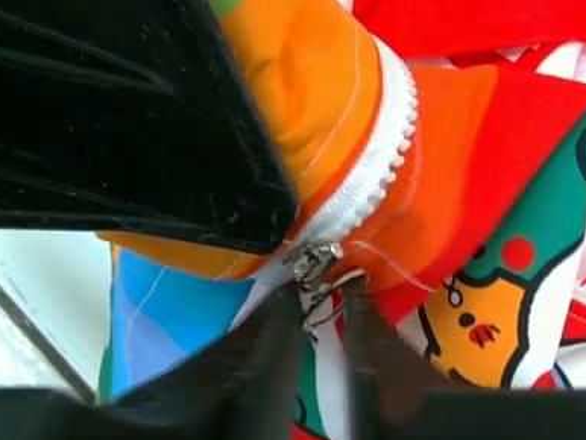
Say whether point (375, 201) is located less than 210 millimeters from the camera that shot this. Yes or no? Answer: Yes.
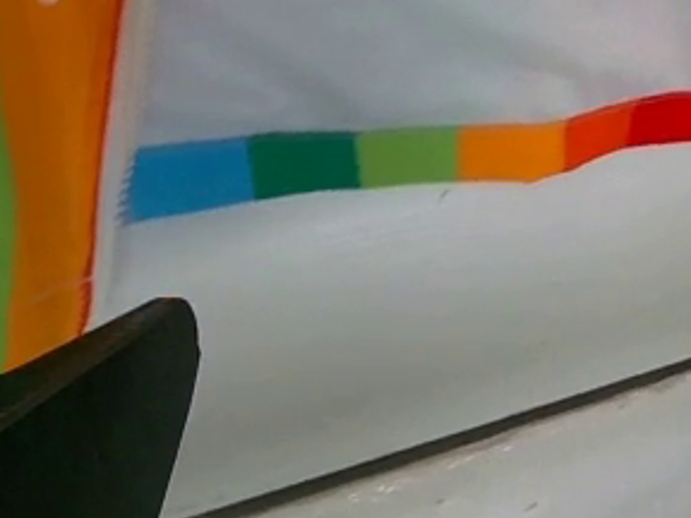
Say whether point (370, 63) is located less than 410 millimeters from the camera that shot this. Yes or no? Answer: Yes.
